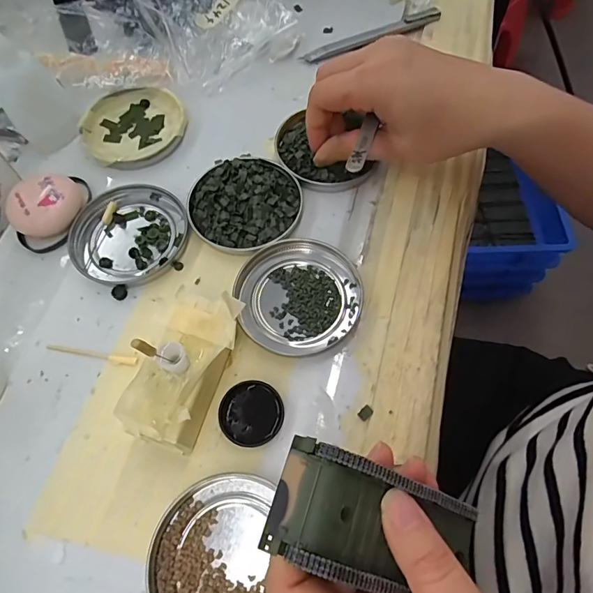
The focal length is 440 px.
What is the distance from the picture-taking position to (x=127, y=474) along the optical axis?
9.49 inches

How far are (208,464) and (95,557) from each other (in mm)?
70

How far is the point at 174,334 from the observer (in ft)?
0.789

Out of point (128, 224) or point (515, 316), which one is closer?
point (128, 224)

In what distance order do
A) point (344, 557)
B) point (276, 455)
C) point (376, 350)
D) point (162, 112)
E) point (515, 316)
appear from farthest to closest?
point (515, 316) > point (162, 112) > point (376, 350) > point (276, 455) > point (344, 557)

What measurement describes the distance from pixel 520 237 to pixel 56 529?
0.967m

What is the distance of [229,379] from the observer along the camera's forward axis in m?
0.262

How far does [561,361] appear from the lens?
1.512ft

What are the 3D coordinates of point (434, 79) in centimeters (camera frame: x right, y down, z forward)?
(7.8, -12.3, 25.0)

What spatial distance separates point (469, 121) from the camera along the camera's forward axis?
25.8 centimetres

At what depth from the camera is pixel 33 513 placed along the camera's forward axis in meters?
0.235

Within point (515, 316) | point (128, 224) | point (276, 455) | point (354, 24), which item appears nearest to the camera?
point (276, 455)

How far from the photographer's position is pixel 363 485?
17.6 centimetres

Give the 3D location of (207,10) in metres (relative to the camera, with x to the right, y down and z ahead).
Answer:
(-0.076, -0.245, 0.376)

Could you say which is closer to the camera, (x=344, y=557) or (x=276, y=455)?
(x=344, y=557)

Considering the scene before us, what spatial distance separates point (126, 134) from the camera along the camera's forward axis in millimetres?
350

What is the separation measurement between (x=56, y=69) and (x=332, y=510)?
39.7 centimetres

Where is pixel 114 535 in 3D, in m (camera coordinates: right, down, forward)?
(-0.094, 0.124, 0.228)

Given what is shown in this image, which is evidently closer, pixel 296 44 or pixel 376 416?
pixel 376 416

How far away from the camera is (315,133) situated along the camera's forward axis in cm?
30.4

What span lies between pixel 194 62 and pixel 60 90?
0.353ft

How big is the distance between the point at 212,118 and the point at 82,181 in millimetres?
112

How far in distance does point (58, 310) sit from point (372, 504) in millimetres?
229
